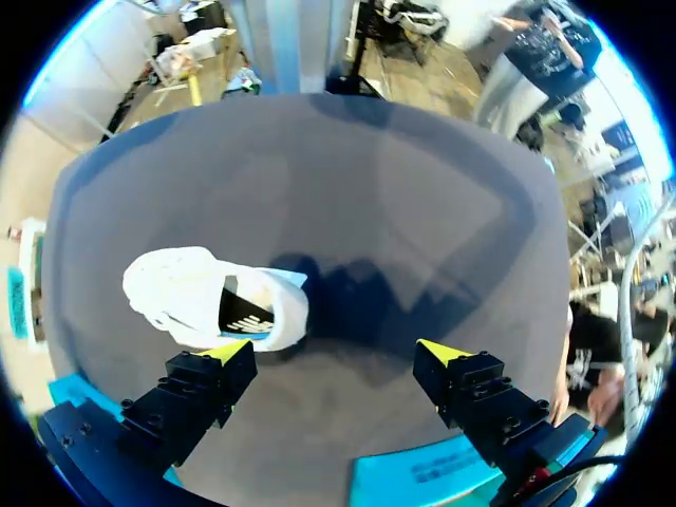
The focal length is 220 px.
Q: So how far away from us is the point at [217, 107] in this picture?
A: 12.1 inches
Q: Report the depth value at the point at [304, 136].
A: 12.4 inches
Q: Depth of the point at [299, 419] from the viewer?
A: 10.6 inches
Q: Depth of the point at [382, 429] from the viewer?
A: 10.9 inches
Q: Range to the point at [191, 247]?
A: 10.8 inches
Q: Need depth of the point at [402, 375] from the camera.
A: 11.4 inches
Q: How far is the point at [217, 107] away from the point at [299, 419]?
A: 22.0 inches
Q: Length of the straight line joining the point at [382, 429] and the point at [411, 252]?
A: 11.3 inches
